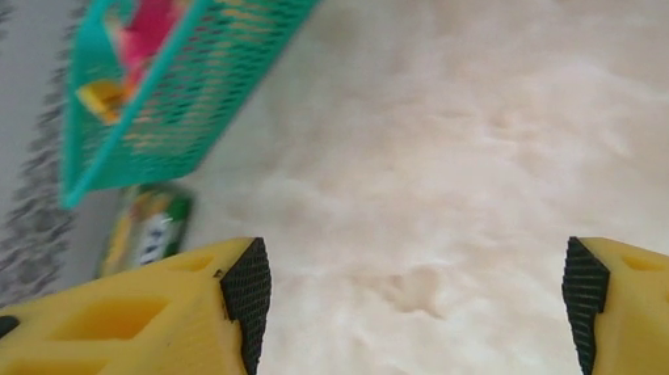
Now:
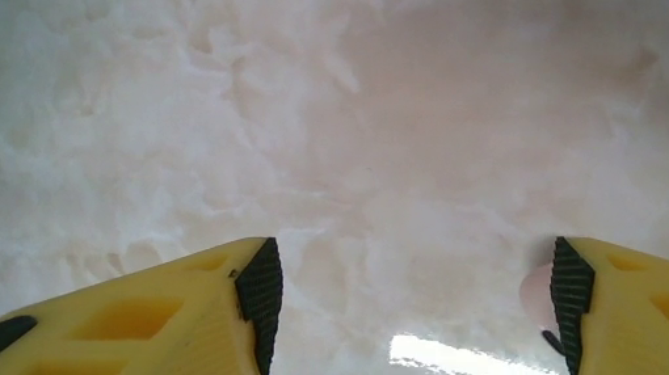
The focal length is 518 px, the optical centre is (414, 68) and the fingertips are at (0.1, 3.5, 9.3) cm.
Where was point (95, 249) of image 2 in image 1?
[379, 272]
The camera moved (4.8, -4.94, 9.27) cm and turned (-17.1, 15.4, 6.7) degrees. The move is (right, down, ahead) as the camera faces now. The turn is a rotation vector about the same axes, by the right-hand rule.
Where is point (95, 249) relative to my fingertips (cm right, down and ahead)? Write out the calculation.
Match in image 1: (379, 272)
Lens distortion: small
Corrected for the turn = (379, 272) rotated by (17.1, -15.4, -6.7) degrees = (255, 124)
Shift in x = 255 - 95 = 160 px
Pixels from centre = 255 - 414 = -159 px
Depth = (focal length * move right - pixels from centre * move ahead) / shift = (518 * 4.8 - (-159) * 9.27) / 160 = (2486.4 - (-1473.93)) / 160 = 3960.33 / 160 = 24.8 cm
Right of the camera ~ -15.5 cm
Down from the camera ~ 8.8 cm
Offset = (right, down, depth) - fingertips = (-15.5, 8.8, 24.8) - (0.1, 3.5, 9.3) = (-15.6, 5.3, 15.5) cm
Between the fingers? no
